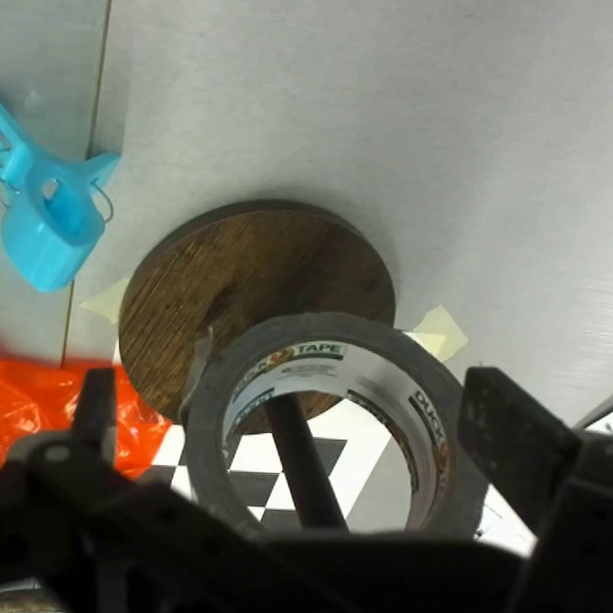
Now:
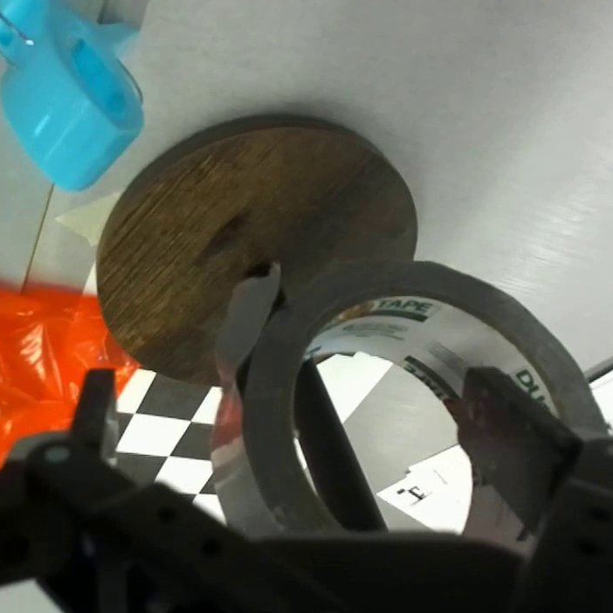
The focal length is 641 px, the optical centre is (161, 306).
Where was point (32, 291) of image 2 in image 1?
[70, 365]
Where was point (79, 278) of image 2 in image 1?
[107, 351]
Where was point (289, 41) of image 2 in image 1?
[242, 146]
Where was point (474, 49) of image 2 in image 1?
[404, 128]
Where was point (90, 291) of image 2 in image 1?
[117, 361]
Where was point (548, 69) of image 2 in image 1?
[478, 134]
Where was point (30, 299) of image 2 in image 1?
[68, 372]
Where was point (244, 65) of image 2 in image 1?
[209, 168]
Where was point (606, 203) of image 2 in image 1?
[577, 237]
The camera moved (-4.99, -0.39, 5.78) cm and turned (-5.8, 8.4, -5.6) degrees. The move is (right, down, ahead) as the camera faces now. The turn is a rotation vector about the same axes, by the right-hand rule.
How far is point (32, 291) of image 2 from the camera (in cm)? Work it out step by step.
Match in image 1: (70, 365)
Lens distortion: small
With the camera's turn undone = (70, 365) rotated by (5.8, -8.4, 5.6) degrees = (-30, 287)
Disparity in x = -30 - 32 = -62 px
Pixels from centre = -30 - 161 = -191 px
Depth = (focal length * move right - pixels from centre * move ahead) / disparity = (641 * (-4.99) - (-191) * 5.78) / (-62) = (-3198.59 - (-1103.98)) / (-62) = -2094.61 / (-62) = 33.8 cm
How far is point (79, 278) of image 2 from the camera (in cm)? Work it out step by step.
Match in image 1: (107, 351)
Lens distortion: small
With the camera's turn undone = (107, 351) rotated by (5.8, -8.4, 5.6) degrees = (10, 276)
Disparity in x = 10 - 79 = -69 px
Pixels from centre = 10 - 161 = -151 px
Depth = (focal length * move right - pixels from centre * move ahead) / disparity = (641 * (-4.99) - (-151) * 5.78) / (-69) = (-3198.59 - (-872.78)) / (-69) = -2325.81 / (-69) = 33.7 cm
